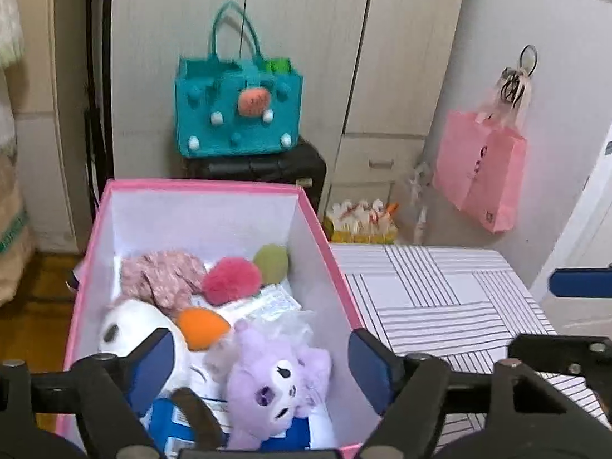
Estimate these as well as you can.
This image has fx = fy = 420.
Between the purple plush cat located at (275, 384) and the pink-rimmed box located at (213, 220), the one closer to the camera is the purple plush cat.
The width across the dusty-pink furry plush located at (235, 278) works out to six centimetres.
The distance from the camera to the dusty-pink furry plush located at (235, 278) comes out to forty-two centimetres.
